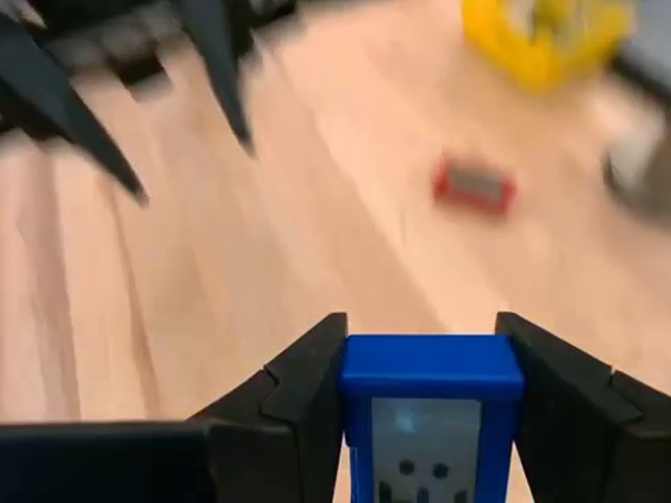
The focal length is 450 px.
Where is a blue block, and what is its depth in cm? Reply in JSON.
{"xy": [432, 418], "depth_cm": 8.6}
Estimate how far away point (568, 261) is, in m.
0.342
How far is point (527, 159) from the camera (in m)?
0.402
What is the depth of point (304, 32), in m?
0.530
